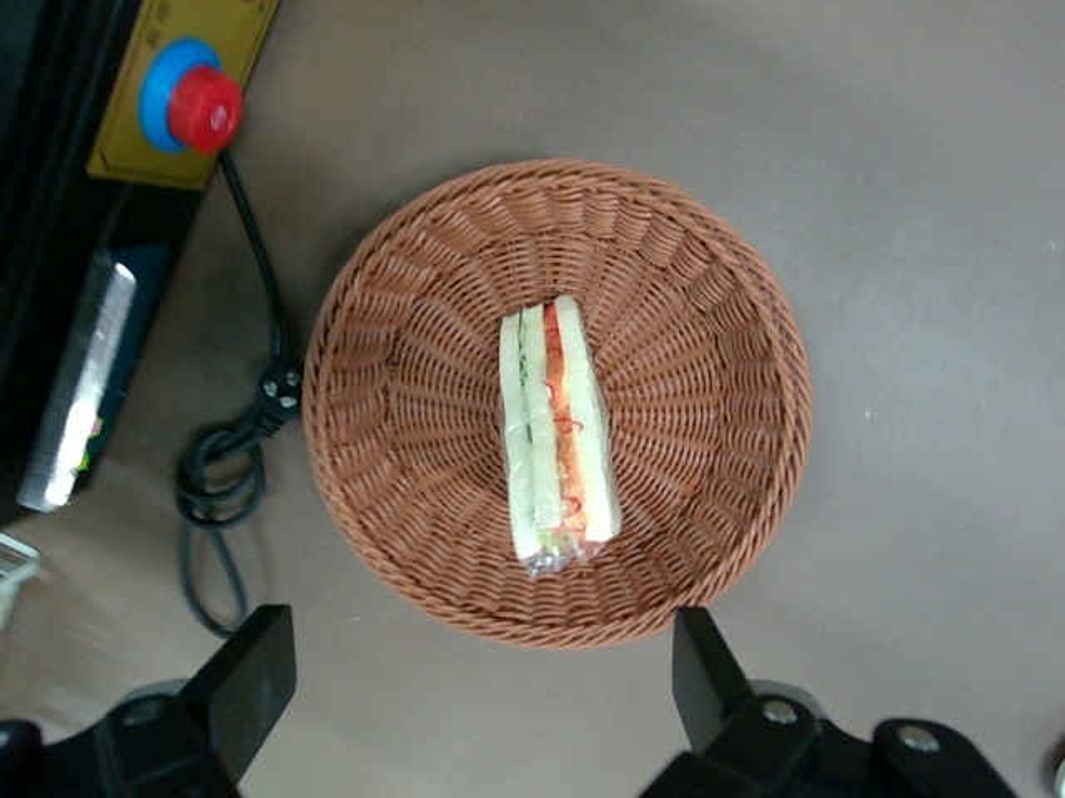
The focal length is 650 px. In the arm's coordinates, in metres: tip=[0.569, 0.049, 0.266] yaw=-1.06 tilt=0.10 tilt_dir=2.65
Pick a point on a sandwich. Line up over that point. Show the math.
Sandwich: pixel (556, 438)
Spot straight below the gripper: (538, 435)
Gap right in the image ~ 0.008 m
Gap up in the image ~ -0.001 m
Image right, in the arm's axes = (cos(yaw), sin(yaw)) = (cos(-1.06), sin(-1.06)) = (0.489, -0.872)
Image up, in the arm's axes = (-sin(yaw), cos(yaw)) = (0.872, 0.489)
Move = gap right * image right + gap up * image up = 0.008 * (0.489, -0.872) + (-0.001) * (0.872, 0.489) = (0.003, -0.007) m
New position = tip + move = (0.569, 0.049) + (0.003, -0.007) = (0.572, 0.042) m
Length of the move = sqrt(0.003**2 + (-0.007)**2) = 0.008 m
Lined up before moving (within 0.02 m)? 0.008 < 0.02, so yes
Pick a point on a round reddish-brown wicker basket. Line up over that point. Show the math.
Round reddish-brown wicker basket: pixel (383, 333)
Spot straight below the gripper: (538, 435)
Gap right in the image ~ -0.102 m
Gap up in the image ~ 0.046 m
Image right, in the arm's axes = (cos(yaw), sin(yaw)) = (cos(-1.06), sin(-1.06)) = (0.489, -0.872)
Image up, in the arm's axes = (-sin(yaw), cos(yaw)) = (0.872, 0.489)
Move = gap right * image right + gap up * image up = -0.102 * (0.489, -0.872) + 0.046 * (0.872, 0.489) = (-0.010, 0.111) m
New position = tip + move = (0.569, 0.049) + (-0.010, 0.111) = (0.559, 0.160) m
Length of the move = sqrt((-0.010)**2 + 0.111**2) = 0.111 m
Lined up before moving (within 0.02 m)? 0.111 >= 0.02, so no
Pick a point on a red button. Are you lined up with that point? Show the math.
Red button: pixel (183, 100)
Spot straight below the gripper: (538, 435)
Gap right in the image ~ -0.173 m
Gap up in the image ~ 0.167 m
Image right, in the arm's axes = (cos(yaw), sin(yaw)) = (cos(-1.06), sin(-1.06)) = (0.489, -0.872)
Image up, in the arm's axes = (-sin(yaw), cos(yaw)) = (0.872, 0.489)
Move = gap right * image right + gap up * image up = -0.173 * (0.489, -0.872) + 0.167 * (0.872, 0.489) = (0.061, 0.233) m
New position = tip + move = (0.569, 0.049) + (0.061, 0.233) = (0.630, 0.282) m
Length of the move = sqrt(0.061**2 + 0.233**2) = 0.241 m
Lined up (within 0.02 m)? 0.241 >= 0.02, so no
